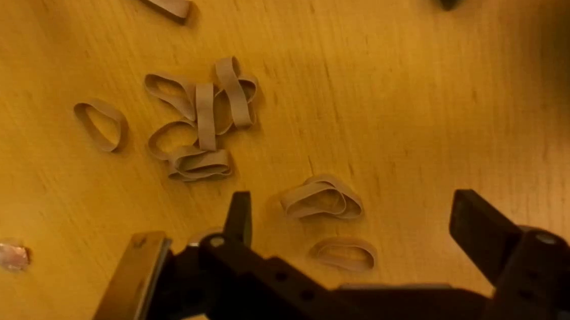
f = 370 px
* **the table located at column 408, row 110 depth (from camera):** 11 inches
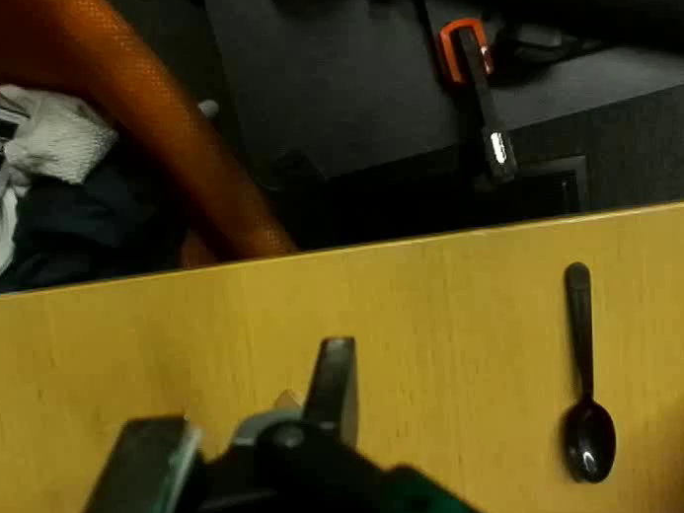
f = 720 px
* **the point at column 533, row 240 depth (from camera):** 20 inches
